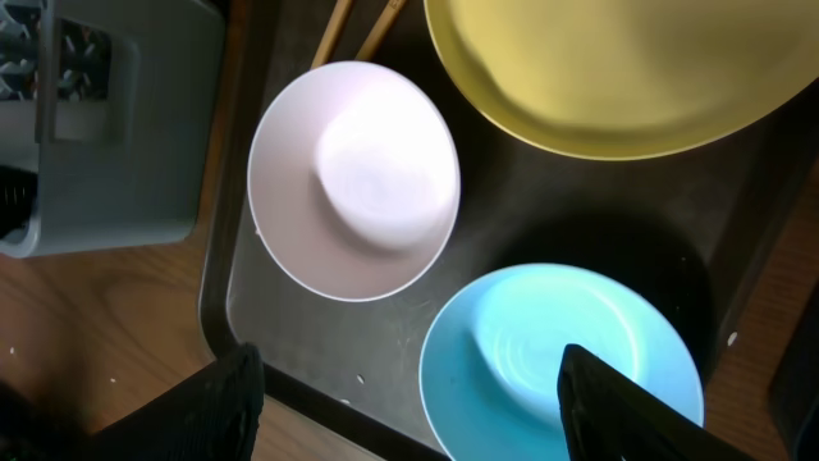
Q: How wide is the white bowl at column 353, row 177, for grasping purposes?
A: Maybe 4.6 inches.
